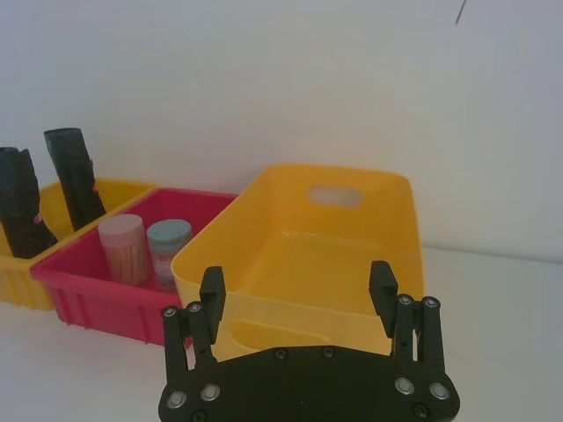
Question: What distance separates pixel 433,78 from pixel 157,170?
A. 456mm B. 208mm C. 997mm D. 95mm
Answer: A

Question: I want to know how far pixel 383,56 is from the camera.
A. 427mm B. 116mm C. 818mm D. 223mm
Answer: A

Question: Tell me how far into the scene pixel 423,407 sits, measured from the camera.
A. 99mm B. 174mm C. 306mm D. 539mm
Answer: A

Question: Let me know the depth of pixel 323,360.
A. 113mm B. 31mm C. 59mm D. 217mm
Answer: A

